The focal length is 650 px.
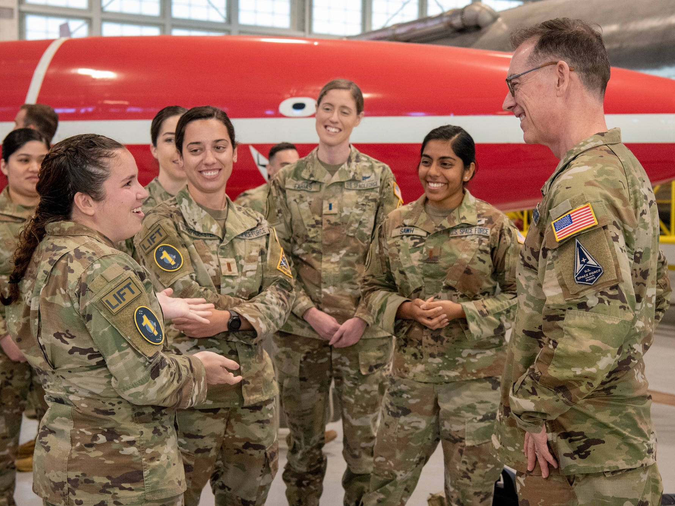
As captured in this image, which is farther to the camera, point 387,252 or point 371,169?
point 371,169

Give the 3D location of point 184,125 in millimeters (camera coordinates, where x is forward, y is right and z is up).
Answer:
(2418, -571, 475)

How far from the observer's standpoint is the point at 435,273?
2.51 m

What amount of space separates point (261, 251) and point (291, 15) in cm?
1772

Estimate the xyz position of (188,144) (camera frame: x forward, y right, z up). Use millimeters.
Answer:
(2381, -547, 397)

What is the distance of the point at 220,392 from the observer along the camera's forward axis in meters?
2.22

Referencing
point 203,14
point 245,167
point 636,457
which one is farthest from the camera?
point 203,14

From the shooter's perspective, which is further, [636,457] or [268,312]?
[268,312]

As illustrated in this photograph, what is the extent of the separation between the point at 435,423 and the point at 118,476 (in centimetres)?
123

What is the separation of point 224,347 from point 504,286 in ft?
3.59

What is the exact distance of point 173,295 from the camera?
2.26m

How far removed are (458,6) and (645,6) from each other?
12042 millimetres

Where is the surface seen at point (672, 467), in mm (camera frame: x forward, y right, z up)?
(3550, 1818, -1166)

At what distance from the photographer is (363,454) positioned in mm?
2874

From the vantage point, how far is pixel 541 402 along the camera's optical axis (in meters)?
1.46

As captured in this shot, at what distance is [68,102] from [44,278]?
12.3ft

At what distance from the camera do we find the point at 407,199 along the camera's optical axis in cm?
516

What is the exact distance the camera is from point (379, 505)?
2.45 m

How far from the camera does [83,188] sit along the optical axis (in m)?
1.65

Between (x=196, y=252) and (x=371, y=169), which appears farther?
(x=371, y=169)

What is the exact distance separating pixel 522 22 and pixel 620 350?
9.52 metres

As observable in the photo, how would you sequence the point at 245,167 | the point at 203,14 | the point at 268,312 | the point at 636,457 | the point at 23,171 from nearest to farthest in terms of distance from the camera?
the point at 636,457, the point at 268,312, the point at 23,171, the point at 245,167, the point at 203,14

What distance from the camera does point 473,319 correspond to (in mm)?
2374
